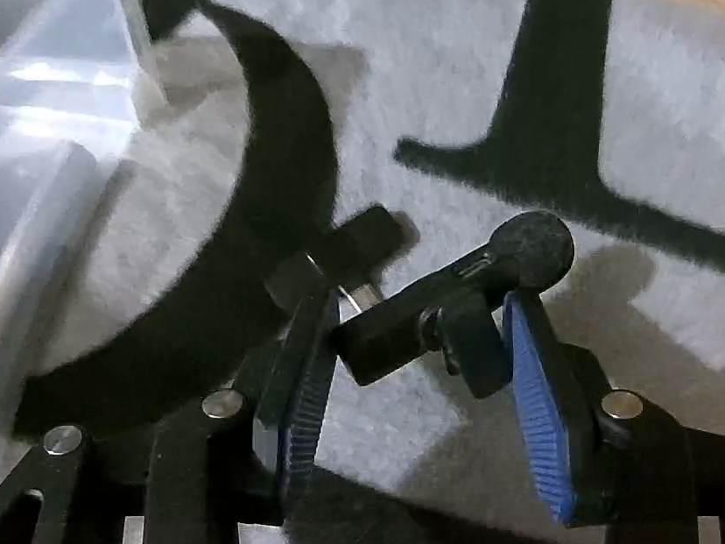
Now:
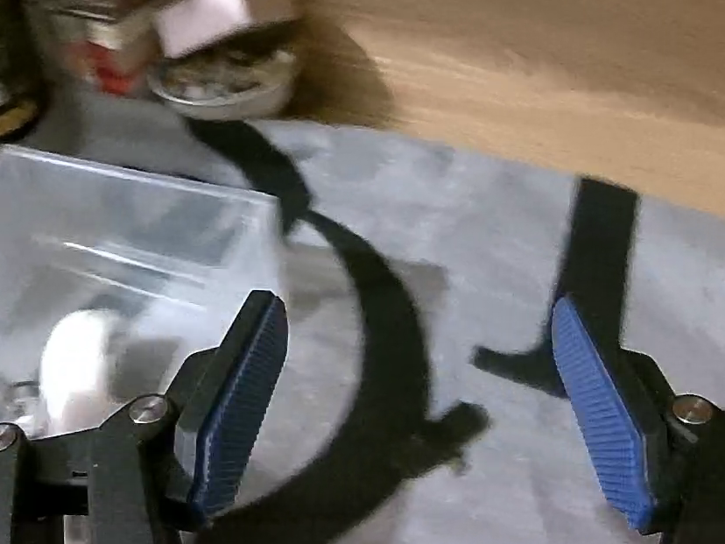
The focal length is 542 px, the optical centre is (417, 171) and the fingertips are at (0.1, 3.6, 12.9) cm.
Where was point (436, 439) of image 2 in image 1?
[342, 268]
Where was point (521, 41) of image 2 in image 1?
out of view
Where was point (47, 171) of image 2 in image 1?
out of view
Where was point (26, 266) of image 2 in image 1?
out of view
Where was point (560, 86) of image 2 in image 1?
out of view
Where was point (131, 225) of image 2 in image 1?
out of view
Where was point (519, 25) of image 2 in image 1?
out of view
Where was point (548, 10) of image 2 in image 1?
out of view
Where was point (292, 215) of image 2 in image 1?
[182, 8]
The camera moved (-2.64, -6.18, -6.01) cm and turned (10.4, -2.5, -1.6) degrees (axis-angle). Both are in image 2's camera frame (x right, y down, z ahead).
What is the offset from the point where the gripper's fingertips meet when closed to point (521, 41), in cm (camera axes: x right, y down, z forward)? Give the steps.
Same point in image 1: out of view, so can't triangulate
Depth: about 34.8 cm
Right of the camera: about 6.9 cm
Down from the camera: about -8.6 cm
From the fingertips = (right, down, depth) - fingertips = (6.9, -8.6, 34.8) - (0.1, 3.6, 12.9) = (6.8, -12.2, 21.9) cm
If I closed now, would that point be between the fingertips? no
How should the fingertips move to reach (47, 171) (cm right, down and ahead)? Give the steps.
Same point in image 1: out of view, so can't triangulate
Depth: about 22.7 cm
Right of the camera: about -18.6 cm
Down from the camera: about 0.0 cm
From the fingertips = (right, down, depth) - fingertips = (-18.6, 0.0, 22.7) - (0.1, 3.6, 12.9) = (-18.7, -3.6, 9.8) cm
If I closed now, would that point be between the fingertips? no
